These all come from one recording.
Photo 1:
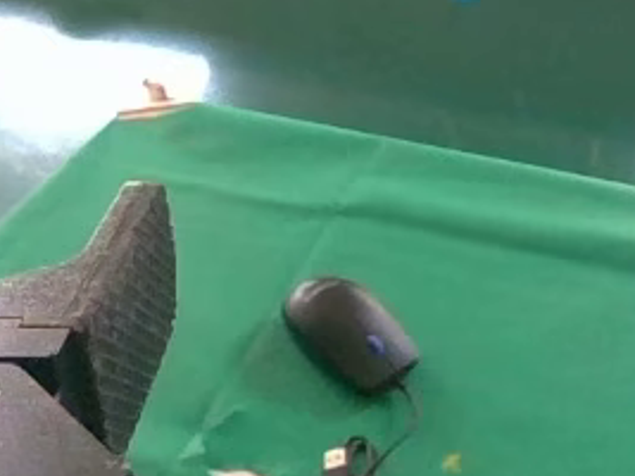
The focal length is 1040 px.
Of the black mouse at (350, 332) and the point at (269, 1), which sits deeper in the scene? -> The point at (269, 1) is further away.
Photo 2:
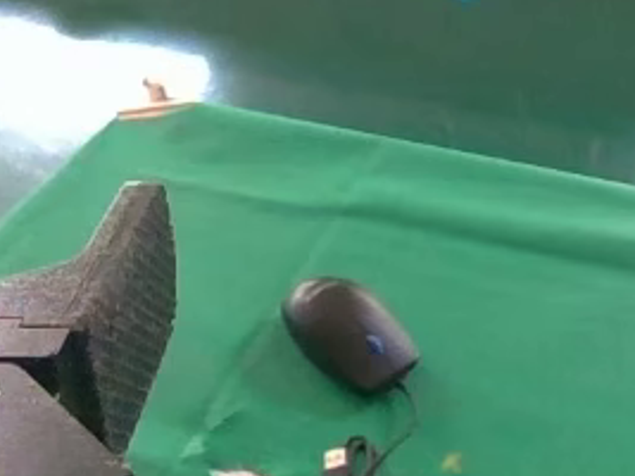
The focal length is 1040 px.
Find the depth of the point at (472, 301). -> I'd say 0.727 m.
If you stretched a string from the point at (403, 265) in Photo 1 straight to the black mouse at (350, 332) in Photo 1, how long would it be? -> They're about 0.107 m apart.
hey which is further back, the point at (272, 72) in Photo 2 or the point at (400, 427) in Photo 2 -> Probably the point at (272, 72) in Photo 2.
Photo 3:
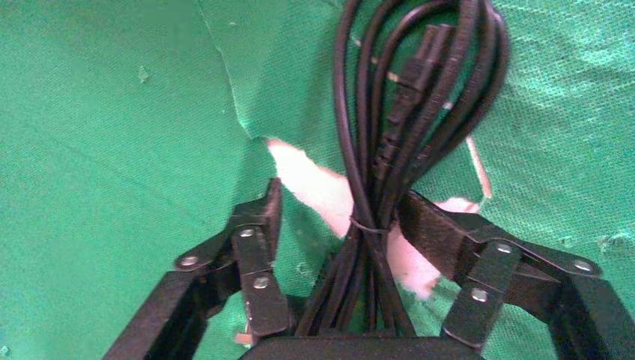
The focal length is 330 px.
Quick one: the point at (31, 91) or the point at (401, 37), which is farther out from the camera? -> The point at (31, 91) is the farther one.
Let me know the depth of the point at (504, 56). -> The depth is 0.109 m.
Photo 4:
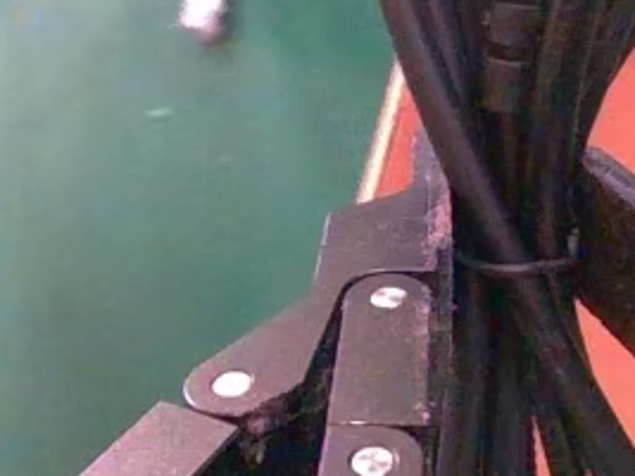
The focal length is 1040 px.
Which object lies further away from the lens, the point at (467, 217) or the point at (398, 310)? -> The point at (467, 217) is further.
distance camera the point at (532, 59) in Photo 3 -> About 0.115 m.
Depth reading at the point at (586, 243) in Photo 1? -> Around 0.771 m.
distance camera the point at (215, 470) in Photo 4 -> Around 0.100 m.
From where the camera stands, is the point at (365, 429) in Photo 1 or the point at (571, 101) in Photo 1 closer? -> That's the point at (365, 429) in Photo 1.
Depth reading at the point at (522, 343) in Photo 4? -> The point at (522, 343) in Photo 4 sits about 0.143 m away.
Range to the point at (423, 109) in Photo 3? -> Looks like 0.111 m.
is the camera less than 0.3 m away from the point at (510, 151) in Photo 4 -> yes
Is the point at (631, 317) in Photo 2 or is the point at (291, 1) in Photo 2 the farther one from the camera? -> the point at (291, 1) in Photo 2
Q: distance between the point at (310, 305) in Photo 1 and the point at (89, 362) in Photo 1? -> Approximately 0.563 m.
